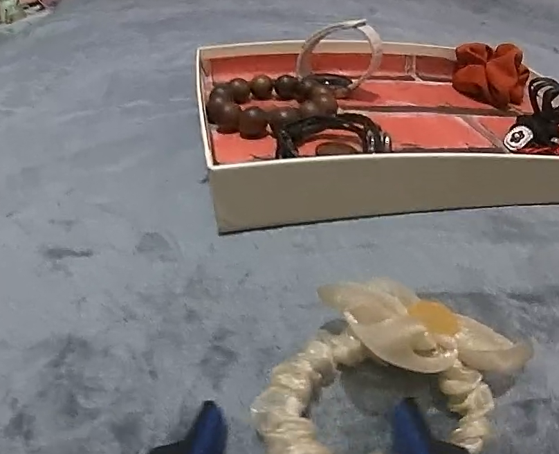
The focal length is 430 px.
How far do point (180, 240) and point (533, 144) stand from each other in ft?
0.81

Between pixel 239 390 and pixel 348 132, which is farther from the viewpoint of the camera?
pixel 348 132

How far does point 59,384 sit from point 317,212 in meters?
0.13

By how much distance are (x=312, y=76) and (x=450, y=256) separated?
8.91 inches

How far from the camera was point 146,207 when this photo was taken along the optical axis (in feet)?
0.70

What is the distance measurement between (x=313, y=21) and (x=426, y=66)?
0.897ft

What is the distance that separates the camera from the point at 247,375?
0.14 metres

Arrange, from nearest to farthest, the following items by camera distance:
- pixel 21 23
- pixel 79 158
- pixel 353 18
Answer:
1. pixel 79 158
2. pixel 353 18
3. pixel 21 23

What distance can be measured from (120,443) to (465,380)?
108mm

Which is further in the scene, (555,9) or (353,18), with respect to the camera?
(555,9)

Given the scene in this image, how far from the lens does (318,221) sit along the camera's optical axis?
0.20 meters

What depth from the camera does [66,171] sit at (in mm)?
249

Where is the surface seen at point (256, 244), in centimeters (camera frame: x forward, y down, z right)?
(18.9, 0.8, -1.0)

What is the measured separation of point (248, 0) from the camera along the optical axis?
0.79 meters

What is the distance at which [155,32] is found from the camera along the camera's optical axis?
0.58 m

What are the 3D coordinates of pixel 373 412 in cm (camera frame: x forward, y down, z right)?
(12.2, 5.7, 2.9)

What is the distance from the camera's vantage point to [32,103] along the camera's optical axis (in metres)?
0.37

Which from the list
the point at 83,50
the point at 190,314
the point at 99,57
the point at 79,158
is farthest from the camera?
the point at 83,50

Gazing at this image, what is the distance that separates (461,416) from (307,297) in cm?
7.4

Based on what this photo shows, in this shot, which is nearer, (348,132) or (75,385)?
(75,385)

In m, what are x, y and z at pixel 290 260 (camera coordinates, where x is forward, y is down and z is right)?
(0.181, 0.014, 0.005)

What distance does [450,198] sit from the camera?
0.679ft

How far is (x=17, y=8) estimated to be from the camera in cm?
148.7
